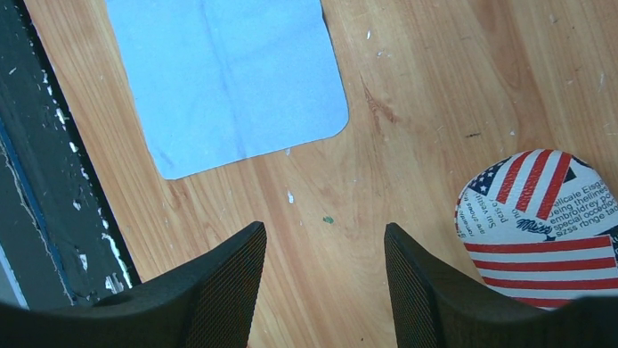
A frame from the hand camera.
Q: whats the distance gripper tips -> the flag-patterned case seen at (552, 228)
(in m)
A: about 0.087 m
